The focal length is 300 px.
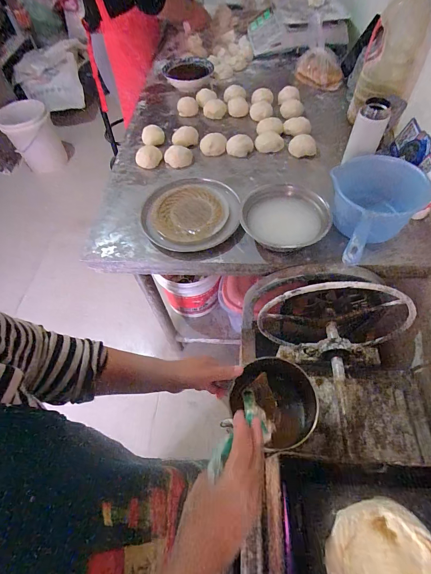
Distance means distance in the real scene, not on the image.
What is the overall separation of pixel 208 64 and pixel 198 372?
109.6 cm

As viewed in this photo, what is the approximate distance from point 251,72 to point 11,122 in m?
1.518

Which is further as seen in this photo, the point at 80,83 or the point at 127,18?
the point at 80,83

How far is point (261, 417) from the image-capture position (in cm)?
38.7

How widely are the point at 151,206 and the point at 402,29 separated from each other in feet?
2.786

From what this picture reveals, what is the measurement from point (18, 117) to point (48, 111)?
210 mm

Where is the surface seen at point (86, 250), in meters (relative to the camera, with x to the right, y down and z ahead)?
(-0.295, -0.083, 0.683)

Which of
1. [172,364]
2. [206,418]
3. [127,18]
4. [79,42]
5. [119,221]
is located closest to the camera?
[172,364]

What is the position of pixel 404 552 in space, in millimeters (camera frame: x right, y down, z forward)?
(241, 339, 382)

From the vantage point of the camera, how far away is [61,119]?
6.371 feet

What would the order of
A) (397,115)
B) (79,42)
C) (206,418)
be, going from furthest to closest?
(79,42), (206,418), (397,115)

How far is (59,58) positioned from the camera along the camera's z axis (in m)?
1.764

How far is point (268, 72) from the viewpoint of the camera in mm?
1153

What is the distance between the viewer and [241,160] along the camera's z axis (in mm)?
865

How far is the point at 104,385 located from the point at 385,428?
1.698ft

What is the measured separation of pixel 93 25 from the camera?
118.6 cm

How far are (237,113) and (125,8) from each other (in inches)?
16.85

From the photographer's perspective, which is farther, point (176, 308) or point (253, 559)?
point (176, 308)

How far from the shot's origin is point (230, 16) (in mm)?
1399

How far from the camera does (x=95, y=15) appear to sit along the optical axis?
1.121 m

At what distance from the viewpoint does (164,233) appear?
0.702 meters

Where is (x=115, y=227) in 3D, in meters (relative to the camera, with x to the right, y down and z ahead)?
(-0.240, -0.143, 0.715)

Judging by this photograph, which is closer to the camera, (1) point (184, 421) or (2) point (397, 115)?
(2) point (397, 115)
